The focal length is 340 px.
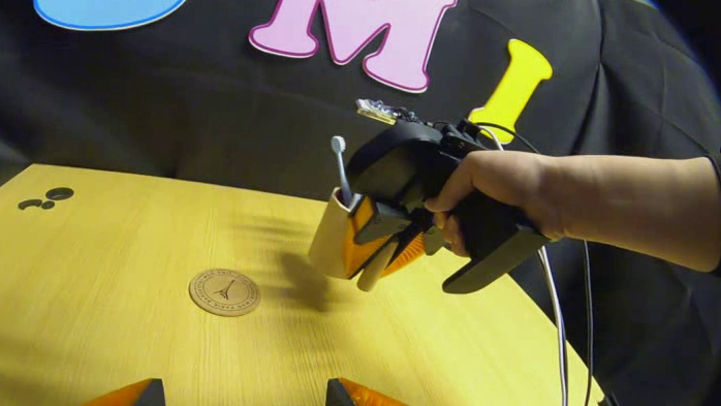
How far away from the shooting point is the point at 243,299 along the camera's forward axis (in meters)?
0.362

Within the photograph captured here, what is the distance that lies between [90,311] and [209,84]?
1.447ft

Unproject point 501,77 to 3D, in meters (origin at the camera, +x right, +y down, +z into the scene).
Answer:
(0.349, -0.325, 0.670)

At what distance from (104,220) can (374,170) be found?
40.9cm

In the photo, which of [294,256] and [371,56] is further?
[371,56]

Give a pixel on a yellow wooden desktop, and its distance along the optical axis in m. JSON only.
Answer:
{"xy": [56, 346], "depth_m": 0.182}

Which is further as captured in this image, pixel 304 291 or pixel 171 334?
pixel 304 291

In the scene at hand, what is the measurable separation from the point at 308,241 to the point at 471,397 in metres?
0.377

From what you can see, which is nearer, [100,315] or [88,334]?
[88,334]

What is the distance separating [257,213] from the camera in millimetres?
571

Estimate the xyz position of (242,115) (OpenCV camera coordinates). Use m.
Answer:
(-0.199, -0.182, 0.544)

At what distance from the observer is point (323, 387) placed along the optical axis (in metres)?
0.287

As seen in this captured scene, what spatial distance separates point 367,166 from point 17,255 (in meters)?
0.442

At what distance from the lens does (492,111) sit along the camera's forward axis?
70.9cm

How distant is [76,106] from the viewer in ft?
1.336

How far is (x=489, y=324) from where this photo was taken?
1.662 ft

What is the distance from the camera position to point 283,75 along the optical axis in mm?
525

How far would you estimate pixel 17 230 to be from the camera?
275 mm
